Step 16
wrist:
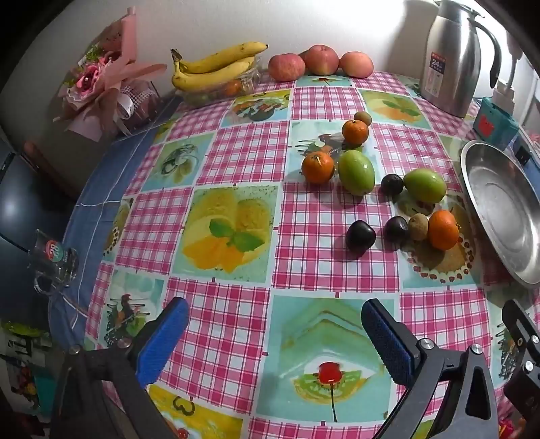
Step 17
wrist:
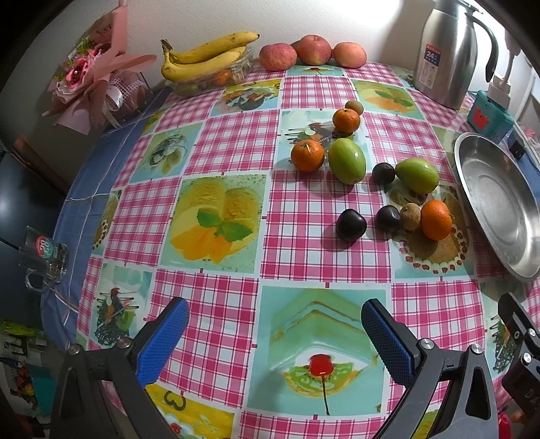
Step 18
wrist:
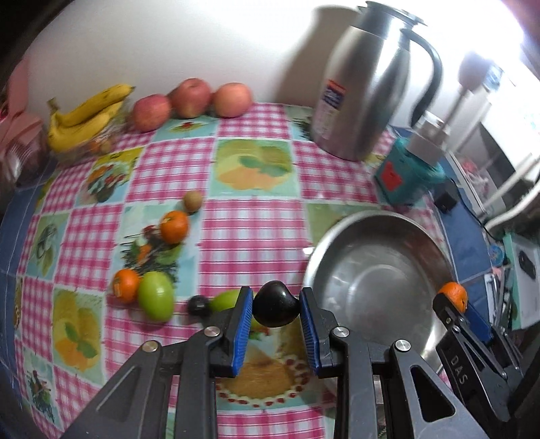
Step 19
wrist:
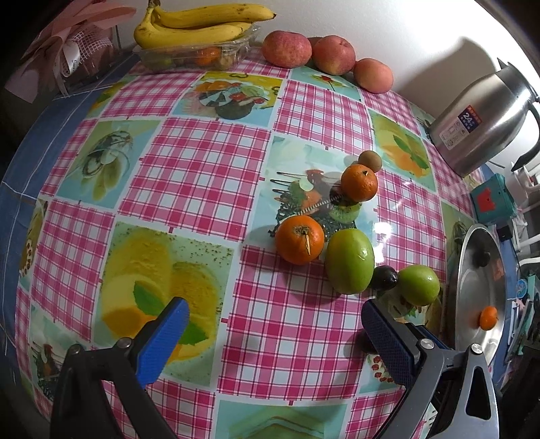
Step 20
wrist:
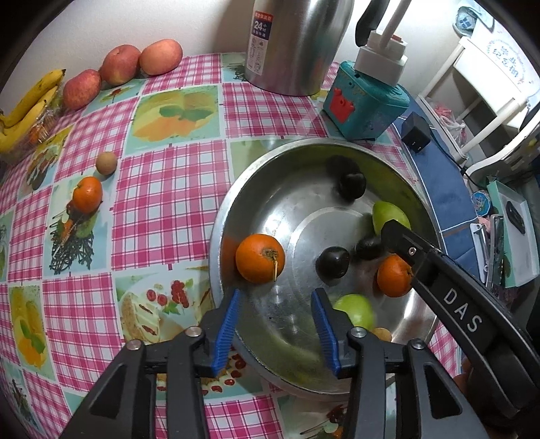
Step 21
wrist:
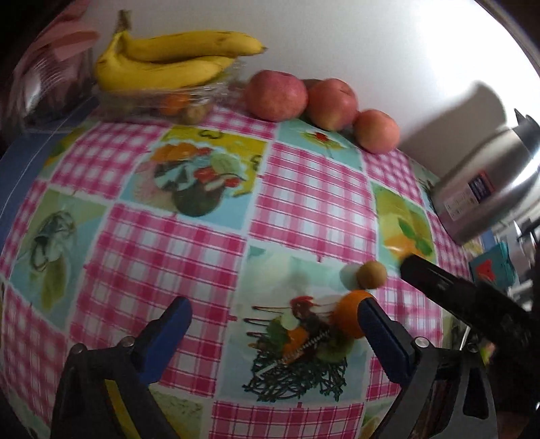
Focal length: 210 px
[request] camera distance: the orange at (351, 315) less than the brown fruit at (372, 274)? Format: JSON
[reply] {"estimate": true}
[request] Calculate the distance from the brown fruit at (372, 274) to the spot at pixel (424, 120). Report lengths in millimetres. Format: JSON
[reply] {"estimate_mm": 311}
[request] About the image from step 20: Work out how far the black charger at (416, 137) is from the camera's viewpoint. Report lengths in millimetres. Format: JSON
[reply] {"estimate_mm": 237}
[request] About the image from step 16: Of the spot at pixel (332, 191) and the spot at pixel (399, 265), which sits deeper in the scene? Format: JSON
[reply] {"estimate": "spot at pixel (332, 191)"}
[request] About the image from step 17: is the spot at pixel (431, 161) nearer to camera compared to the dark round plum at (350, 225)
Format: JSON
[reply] {"estimate": false}
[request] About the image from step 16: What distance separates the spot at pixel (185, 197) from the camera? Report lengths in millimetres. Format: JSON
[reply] {"estimate_mm": 260}
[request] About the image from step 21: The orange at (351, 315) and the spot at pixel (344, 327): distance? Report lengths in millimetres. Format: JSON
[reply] {"estimate_mm": 10}
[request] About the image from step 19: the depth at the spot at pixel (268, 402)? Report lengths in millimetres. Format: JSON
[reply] {"estimate_mm": 129}
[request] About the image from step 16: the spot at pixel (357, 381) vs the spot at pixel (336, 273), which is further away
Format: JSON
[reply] {"estimate": "spot at pixel (336, 273)"}
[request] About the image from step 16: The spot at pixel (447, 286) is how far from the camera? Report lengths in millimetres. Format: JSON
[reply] {"estimate_mm": 151}
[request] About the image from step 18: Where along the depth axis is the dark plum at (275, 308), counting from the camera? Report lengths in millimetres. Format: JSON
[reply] {"estimate_mm": 115}
